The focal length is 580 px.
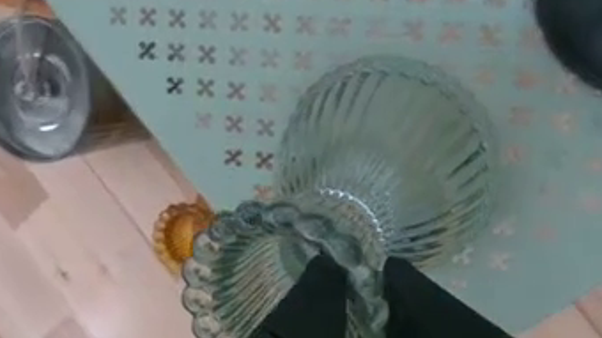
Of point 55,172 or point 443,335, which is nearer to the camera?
point 443,335

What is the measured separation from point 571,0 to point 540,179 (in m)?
0.051

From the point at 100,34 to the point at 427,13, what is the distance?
113 mm

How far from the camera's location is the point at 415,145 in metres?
0.141

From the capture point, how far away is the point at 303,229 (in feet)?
0.375

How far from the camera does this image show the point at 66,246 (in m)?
0.417

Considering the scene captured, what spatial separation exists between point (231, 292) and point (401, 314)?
5.2 cm

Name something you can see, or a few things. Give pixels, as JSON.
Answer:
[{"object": "clear ribbed glass holder", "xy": [378, 161]}]

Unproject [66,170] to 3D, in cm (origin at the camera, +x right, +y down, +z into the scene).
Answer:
(-16.5, 0.1, 40.5)

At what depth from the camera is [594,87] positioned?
0.158 m

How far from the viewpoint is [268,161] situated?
195 mm

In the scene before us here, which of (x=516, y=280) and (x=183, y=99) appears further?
(x=183, y=99)

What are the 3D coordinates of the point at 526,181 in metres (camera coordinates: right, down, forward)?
(0.067, 0.004, 0.169)

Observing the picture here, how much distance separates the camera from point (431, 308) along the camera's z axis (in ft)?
0.260

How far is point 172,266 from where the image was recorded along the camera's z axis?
29.0cm

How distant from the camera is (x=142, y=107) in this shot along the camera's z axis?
0.204m

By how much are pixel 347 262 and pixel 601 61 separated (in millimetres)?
92

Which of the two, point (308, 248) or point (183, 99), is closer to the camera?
point (308, 248)
